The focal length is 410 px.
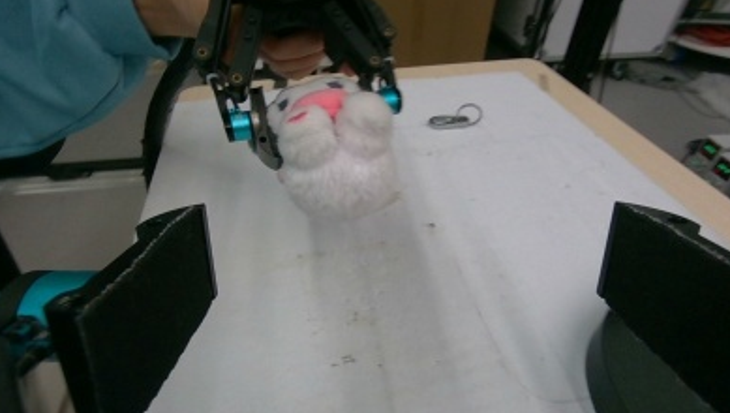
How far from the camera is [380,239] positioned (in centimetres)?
35.3

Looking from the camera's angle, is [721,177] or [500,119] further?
[721,177]

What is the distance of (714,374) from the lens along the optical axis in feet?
0.226

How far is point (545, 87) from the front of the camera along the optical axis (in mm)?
632

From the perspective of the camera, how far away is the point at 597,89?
6.873 feet

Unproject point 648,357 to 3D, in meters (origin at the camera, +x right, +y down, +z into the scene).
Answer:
(0.188, 0.100, 0.271)

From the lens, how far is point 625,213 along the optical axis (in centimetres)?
8.7

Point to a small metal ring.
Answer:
(453, 121)

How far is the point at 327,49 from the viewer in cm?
25.9

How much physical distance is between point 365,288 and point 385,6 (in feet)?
5.825

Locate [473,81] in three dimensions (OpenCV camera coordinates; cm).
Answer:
(16.0, -18.4, 59.8)

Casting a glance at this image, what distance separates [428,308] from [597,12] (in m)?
1.269

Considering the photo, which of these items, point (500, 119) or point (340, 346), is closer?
point (340, 346)

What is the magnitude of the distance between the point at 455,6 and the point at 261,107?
74.79 inches

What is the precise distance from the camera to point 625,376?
260 mm

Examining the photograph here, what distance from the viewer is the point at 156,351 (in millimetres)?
69

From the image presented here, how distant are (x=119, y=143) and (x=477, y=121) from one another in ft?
5.126

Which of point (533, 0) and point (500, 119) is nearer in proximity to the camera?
point (500, 119)
